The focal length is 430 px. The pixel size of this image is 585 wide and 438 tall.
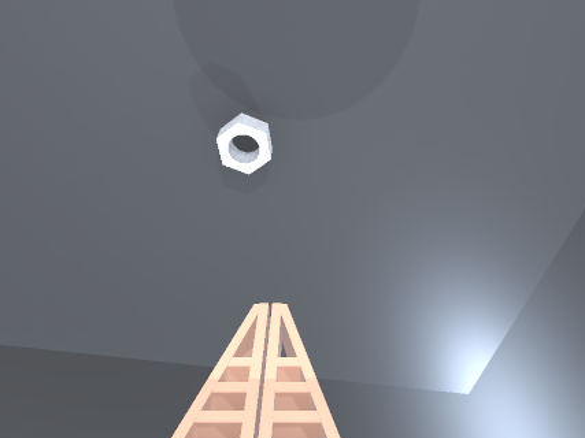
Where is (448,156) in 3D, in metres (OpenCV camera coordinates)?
(0.066, -0.026, 0.176)

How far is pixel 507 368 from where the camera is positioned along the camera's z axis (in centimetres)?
25.4

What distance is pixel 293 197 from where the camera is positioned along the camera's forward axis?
19.0 cm

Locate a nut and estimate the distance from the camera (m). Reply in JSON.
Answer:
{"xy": [241, 156], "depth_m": 0.174}

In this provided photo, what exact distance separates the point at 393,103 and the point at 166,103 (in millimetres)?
88

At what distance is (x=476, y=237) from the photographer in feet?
0.655

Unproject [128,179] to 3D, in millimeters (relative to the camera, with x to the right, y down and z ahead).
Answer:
(-71, -17, 187)

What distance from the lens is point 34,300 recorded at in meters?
0.229

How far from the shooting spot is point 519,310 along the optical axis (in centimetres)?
22.6

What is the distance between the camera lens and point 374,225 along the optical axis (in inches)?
7.76

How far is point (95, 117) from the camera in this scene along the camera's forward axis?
17.1 cm

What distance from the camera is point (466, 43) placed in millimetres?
151
